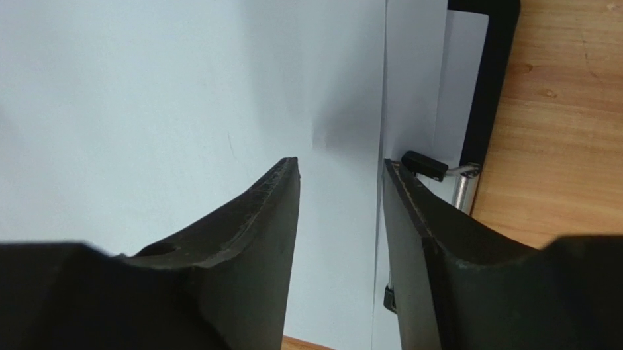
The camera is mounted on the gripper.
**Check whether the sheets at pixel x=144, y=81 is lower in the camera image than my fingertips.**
No.

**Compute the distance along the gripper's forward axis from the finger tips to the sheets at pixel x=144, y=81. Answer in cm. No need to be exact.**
4 cm more.

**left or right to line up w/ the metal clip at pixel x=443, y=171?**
Right for the metal clip at pixel x=443, y=171.

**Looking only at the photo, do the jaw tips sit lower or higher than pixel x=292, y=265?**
In the photo, the jaw tips appear higher than pixel x=292, y=265.

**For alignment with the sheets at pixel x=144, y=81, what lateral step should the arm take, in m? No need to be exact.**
Just about 0.08 m to the left.

